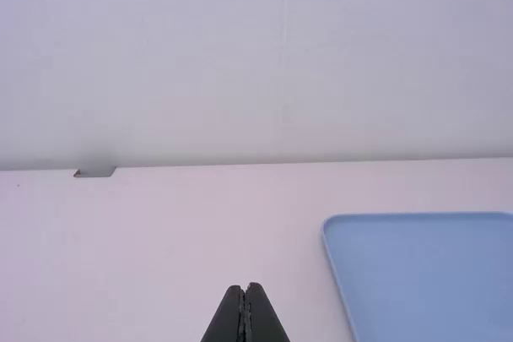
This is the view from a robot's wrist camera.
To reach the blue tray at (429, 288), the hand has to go right.
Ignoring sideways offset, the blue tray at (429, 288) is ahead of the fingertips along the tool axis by 19 centimeters.
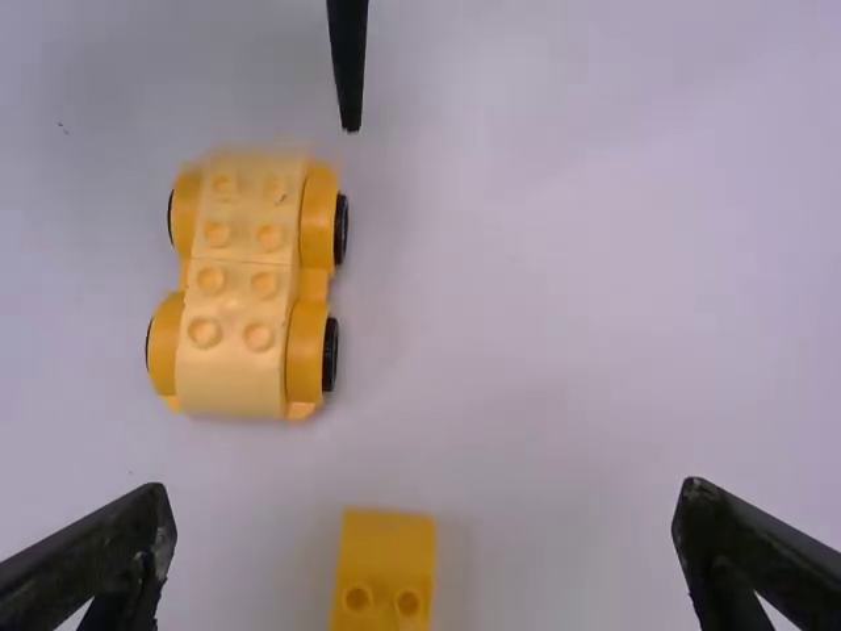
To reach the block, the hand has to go left.
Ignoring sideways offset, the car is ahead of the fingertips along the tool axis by 8 centimeters.
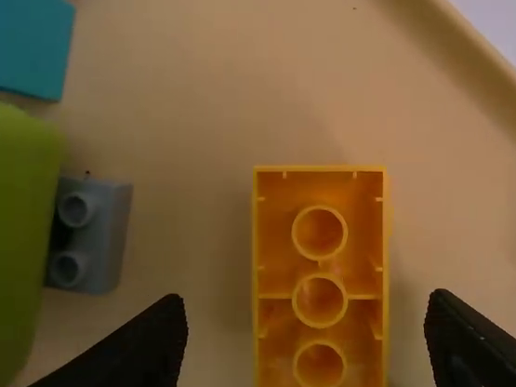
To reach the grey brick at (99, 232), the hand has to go left.
